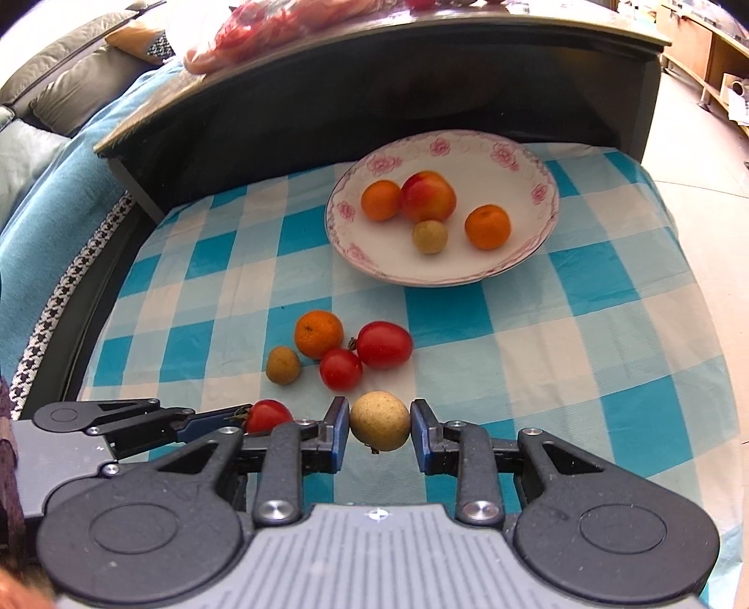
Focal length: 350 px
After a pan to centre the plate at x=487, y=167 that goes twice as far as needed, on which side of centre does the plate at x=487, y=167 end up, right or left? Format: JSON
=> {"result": "left"}
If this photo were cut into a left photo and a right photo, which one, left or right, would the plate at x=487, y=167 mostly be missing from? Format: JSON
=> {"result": "left"}
